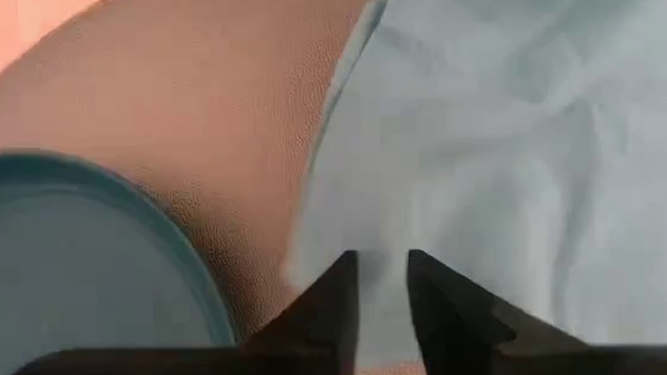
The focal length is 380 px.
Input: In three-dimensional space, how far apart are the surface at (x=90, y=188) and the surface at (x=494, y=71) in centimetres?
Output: My estimate is 18.6 centimeters.
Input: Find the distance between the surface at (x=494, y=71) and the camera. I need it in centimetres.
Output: The depth is 16.8 centimeters.
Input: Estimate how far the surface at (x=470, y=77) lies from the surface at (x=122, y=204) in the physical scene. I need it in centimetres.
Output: Approximately 16.4 centimeters.
